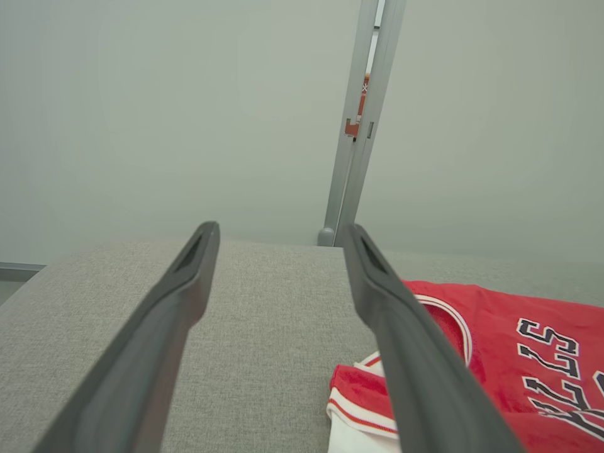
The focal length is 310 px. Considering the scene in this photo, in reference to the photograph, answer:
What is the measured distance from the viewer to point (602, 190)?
784 millimetres

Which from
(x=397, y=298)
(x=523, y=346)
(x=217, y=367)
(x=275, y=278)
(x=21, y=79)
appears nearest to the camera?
(x=397, y=298)

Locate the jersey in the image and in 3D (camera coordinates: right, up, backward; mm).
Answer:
(560, 372), at (229, -130, -290)

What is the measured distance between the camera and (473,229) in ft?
2.655

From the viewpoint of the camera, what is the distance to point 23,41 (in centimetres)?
51.0

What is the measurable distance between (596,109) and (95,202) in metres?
1.138

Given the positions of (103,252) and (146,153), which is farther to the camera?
(146,153)

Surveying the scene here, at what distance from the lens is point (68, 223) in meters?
0.700

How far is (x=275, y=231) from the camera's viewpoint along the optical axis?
766 mm

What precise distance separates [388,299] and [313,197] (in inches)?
25.88

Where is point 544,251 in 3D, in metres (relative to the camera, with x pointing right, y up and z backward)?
(0.637, -0.067, -0.861)

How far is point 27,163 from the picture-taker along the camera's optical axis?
620mm

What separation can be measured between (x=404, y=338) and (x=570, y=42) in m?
0.837

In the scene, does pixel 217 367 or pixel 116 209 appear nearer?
pixel 217 367

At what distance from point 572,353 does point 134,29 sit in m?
0.786

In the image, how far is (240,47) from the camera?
566 millimetres

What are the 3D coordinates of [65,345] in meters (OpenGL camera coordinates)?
(-0.214, -0.108, -0.256)

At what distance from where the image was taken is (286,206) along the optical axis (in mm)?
737
